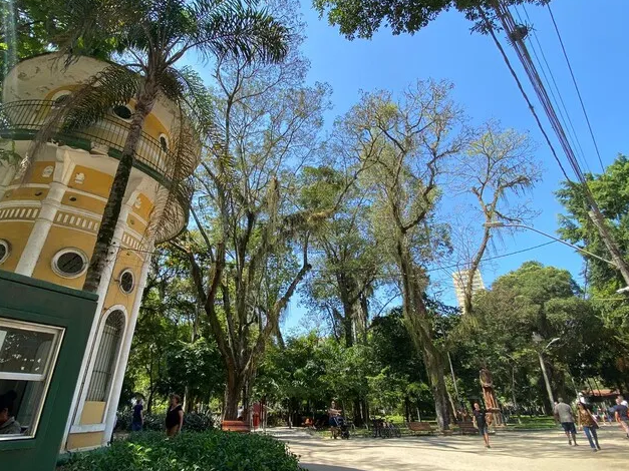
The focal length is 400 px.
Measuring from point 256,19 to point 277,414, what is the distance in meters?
31.6

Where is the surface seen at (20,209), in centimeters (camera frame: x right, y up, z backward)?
(-749, 65, -964)

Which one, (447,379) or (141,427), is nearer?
(141,427)

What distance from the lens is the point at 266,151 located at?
17.6 meters

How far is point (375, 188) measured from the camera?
23.3 meters

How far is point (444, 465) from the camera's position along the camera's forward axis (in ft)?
34.6

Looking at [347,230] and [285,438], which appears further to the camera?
[347,230]

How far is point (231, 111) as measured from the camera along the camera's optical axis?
17.0 meters

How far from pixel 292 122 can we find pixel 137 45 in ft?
32.7

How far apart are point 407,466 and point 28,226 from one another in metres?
11.3

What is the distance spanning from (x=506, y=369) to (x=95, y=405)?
4164cm

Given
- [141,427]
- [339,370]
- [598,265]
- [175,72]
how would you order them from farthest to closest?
[598,265] > [339,370] > [141,427] > [175,72]

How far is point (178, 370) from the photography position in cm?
1962

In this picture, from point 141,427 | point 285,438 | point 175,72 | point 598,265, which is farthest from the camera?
point 598,265

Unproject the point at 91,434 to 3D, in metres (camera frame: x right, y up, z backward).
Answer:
(-5.27, -4.70, -9.20)

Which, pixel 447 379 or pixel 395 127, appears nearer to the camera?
pixel 395 127

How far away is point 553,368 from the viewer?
39.7m

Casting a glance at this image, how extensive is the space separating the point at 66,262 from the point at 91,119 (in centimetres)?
357

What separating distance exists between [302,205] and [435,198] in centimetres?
869

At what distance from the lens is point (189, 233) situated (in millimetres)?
19963

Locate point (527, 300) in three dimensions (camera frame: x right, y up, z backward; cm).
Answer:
(1998, -607, -3972)

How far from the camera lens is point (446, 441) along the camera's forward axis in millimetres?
16780

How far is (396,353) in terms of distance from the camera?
28.4 metres
